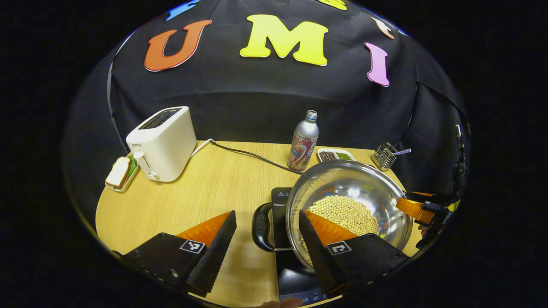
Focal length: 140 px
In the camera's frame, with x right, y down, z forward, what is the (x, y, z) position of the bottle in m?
[0.077, -0.036, 0.331]
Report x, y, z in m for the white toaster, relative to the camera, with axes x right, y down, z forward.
[-0.249, -0.033, 0.227]
